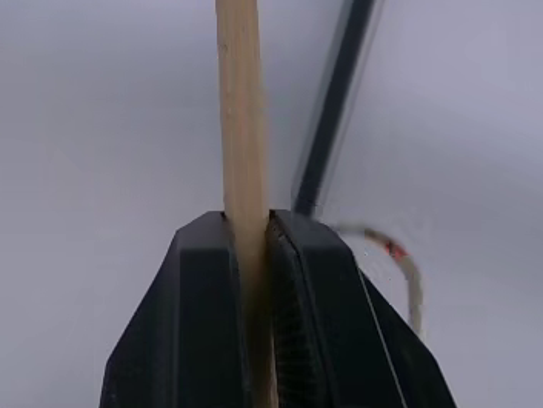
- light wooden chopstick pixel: (236, 43)
